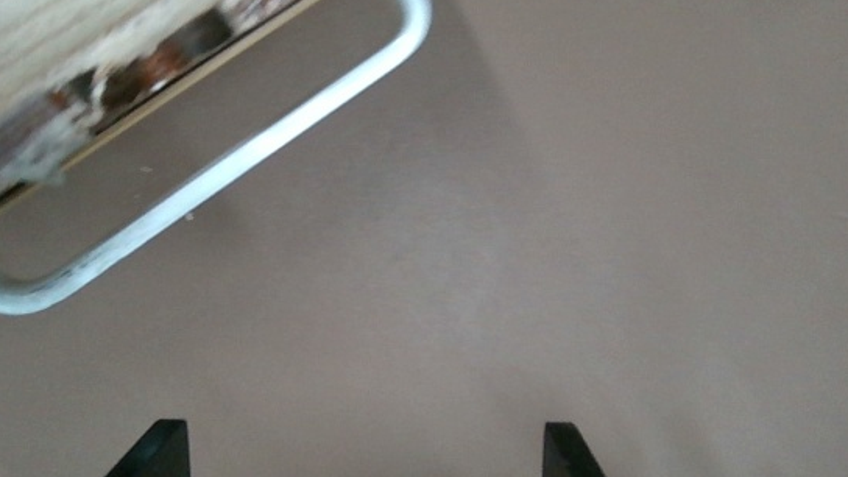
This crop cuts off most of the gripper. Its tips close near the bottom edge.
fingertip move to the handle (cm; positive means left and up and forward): 10.7, 4.3, 1.6
